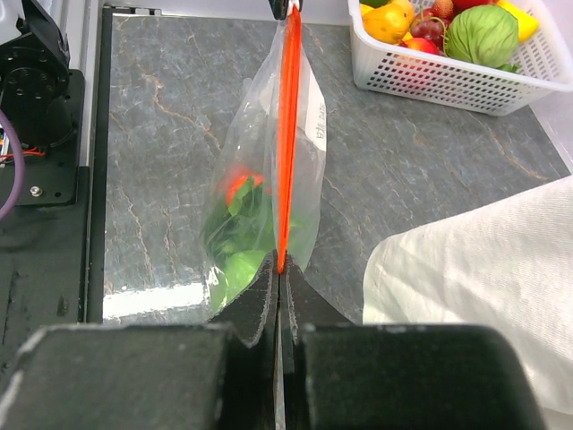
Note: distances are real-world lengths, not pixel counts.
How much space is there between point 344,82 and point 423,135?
0.493 ft

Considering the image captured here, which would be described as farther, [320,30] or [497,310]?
[320,30]

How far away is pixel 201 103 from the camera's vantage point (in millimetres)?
484

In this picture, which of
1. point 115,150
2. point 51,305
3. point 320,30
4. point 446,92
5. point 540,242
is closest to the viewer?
point 540,242

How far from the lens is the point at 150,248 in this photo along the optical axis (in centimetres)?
38.0

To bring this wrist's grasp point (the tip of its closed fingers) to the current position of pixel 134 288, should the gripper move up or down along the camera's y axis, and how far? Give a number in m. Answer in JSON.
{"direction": "down", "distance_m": 0.054}

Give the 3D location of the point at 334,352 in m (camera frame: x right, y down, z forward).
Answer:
(0.005, 0.013, 0.032)

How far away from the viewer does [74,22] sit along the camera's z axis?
1.653ft

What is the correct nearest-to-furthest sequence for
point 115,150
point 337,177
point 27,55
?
1. point 27,55
2. point 115,150
3. point 337,177

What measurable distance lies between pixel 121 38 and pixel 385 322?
53.2cm

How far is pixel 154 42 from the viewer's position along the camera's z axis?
0.52 m

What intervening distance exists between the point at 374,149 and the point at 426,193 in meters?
0.10

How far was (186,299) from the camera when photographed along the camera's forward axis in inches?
14.34

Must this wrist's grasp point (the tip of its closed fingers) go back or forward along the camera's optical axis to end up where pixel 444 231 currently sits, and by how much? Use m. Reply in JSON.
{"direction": "forward", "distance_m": 0.019}

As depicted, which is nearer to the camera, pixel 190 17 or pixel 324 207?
pixel 324 207

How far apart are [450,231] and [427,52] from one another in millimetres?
446

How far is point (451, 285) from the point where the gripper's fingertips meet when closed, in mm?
81

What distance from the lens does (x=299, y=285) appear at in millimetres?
108

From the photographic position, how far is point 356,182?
18.77 inches

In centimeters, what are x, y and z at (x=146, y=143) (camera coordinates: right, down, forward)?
(-17.4, -9.0, 43.8)

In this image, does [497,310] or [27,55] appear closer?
[497,310]

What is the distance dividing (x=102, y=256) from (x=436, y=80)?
509 mm

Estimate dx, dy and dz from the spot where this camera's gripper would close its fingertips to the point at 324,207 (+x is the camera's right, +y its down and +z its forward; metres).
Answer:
(0.053, -0.032, 0.300)

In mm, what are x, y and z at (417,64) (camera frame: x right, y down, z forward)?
(186, -211, 486)

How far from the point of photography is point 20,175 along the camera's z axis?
35.3 cm

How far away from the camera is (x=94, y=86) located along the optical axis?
462 millimetres

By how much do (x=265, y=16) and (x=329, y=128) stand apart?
25.2 cm
